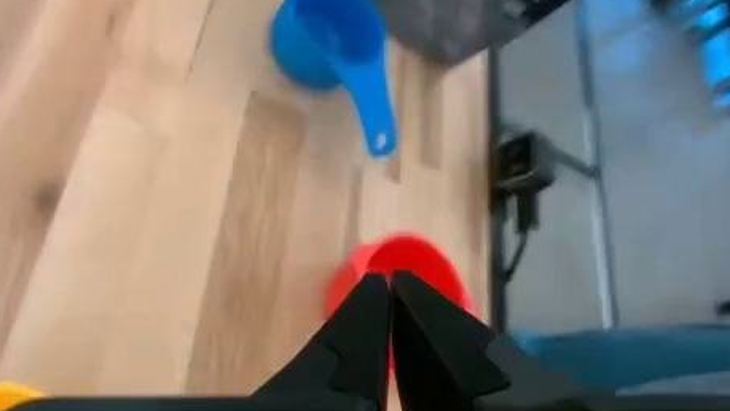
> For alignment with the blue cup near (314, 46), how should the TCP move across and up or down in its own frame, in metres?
left: 0.028 and up: 0.037
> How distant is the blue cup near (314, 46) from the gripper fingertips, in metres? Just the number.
0.268
